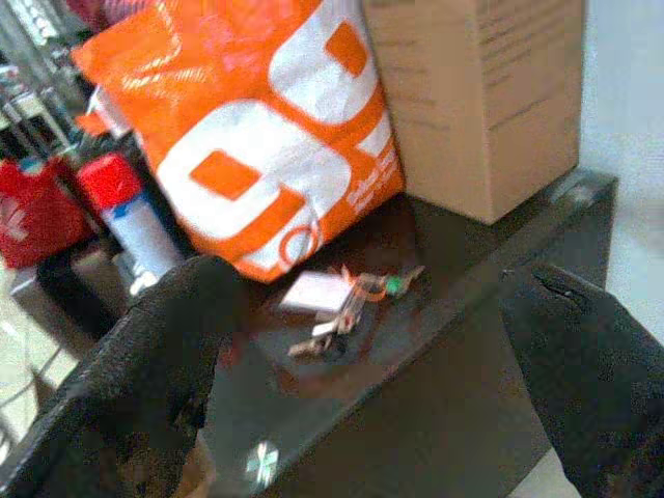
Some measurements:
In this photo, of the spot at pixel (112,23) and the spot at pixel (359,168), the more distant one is the spot at pixel (359,168).
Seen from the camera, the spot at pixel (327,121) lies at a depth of 47.5 centimetres.
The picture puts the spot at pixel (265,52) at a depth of 41.6 centimetres.
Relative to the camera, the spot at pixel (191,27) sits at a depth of 38.7 centimetres.
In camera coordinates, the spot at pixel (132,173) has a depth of 51.9 centimetres.
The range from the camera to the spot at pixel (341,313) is 45.1 centimetres.
